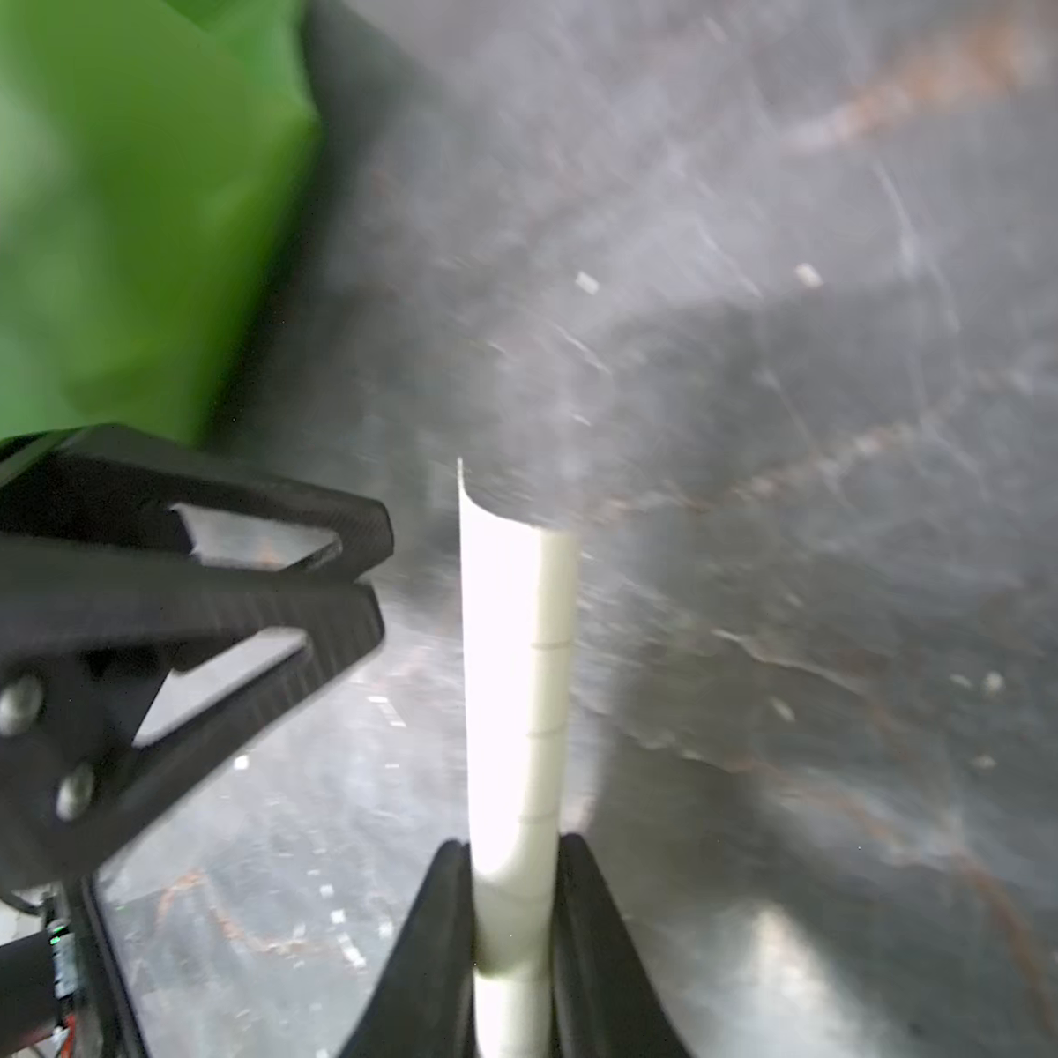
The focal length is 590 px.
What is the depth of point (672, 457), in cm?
11.3
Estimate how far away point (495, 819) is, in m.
0.07
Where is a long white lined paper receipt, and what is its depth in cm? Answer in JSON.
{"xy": [517, 560], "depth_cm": 6.5}
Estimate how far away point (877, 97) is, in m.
0.09
